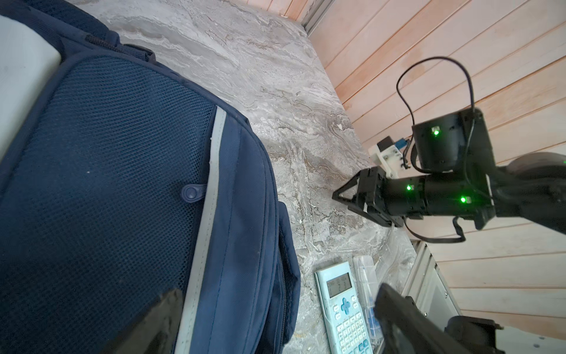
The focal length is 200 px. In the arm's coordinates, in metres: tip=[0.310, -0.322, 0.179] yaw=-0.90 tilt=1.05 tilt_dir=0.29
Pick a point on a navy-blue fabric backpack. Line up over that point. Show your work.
Navy-blue fabric backpack: pixel (142, 211)
Spot straight below the gripper: (219, 294)
Error right in the picture ≈ -0.064 m
Error up in the picture ≈ 0.047 m
Picture right, in the arm's axes = (cos(yaw), sin(yaw)) = (cos(-0.90), sin(-0.90)) = (0.622, -0.783)
Picture up, in the arm's axes = (-sin(yaw), cos(yaw)) = (0.783, 0.622)
Move = error right · picture right + error up · picture up = -0.064 · (0.622, -0.783) + 0.047 · (0.783, 0.622) = (-0.003, 0.079) m
Target = tip + move = (0.310, -0.322) + (-0.003, 0.079) = (0.307, -0.243) m
Length of the move = √((-0.003)² + 0.079²) = 0.079 m
Lined up already (within 0.02 m)? 0.079 ≥ 0.02, so no
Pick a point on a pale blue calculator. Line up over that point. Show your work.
Pale blue calculator: pixel (345, 322)
Spot straight below the gripper: (219, 294)
Error right in the picture ≈ 0.230 m
Error up in the picture ≈ -0.040 m
Picture right, in the arm's axes = (cos(yaw), sin(yaw)) = (cos(-0.90), sin(-0.90)) = (0.622, -0.783)
Picture up, in the arm's axes = (-sin(yaw), cos(yaw)) = (0.783, 0.622)
Move = error right · picture right + error up · picture up = 0.230 · (0.622, -0.783) + (-0.040) · (0.783, 0.622) = (0.112, -0.205) m
Target = tip + move = (0.310, -0.322) + (0.112, -0.205) = (0.422, -0.527) m
Length of the move = √(0.112² + (-0.205)²) = 0.234 m
Lined up already (within 0.02 m)? 0.234 ≥ 0.02, so no
